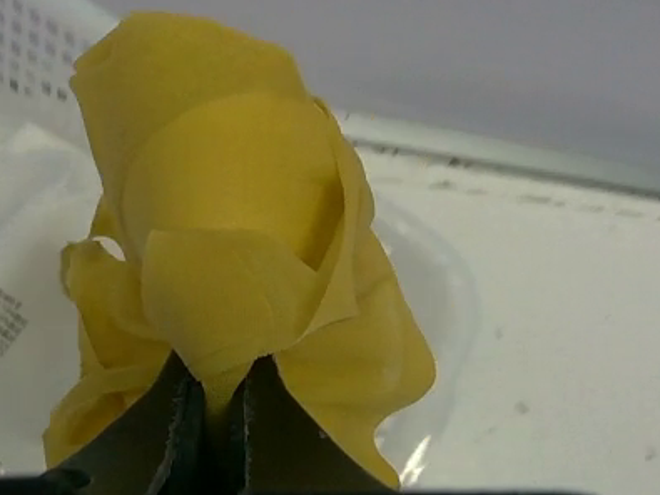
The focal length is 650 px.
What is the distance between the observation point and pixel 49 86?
1.140 feet

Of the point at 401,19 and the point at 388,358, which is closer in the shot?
the point at 388,358

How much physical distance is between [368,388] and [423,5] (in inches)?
11.18

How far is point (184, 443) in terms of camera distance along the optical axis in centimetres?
8.4

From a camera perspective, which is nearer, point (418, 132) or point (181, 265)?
point (181, 265)

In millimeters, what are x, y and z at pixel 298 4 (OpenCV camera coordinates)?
(-19, -140, 372)

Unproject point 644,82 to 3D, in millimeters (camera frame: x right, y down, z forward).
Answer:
(203, -107, 436)

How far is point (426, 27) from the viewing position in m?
0.389

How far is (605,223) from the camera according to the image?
1.582 feet

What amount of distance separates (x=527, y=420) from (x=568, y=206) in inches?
6.27

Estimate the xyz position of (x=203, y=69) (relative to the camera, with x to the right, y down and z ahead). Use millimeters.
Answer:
(-25, -34, 124)

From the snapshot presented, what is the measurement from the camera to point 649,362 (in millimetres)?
450

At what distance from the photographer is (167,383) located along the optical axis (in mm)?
108

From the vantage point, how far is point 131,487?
0.222ft

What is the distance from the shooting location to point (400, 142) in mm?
465

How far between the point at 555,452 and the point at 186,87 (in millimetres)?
363

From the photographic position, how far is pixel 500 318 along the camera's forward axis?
1.409 ft

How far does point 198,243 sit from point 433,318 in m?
0.213

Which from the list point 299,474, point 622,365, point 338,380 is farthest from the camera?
point 622,365

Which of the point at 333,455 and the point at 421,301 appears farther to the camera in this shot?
the point at 421,301

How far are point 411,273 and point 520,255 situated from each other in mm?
161

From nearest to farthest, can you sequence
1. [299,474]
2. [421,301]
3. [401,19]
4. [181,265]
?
[299,474] < [181,265] < [421,301] < [401,19]

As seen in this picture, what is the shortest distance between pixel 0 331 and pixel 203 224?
27.4cm
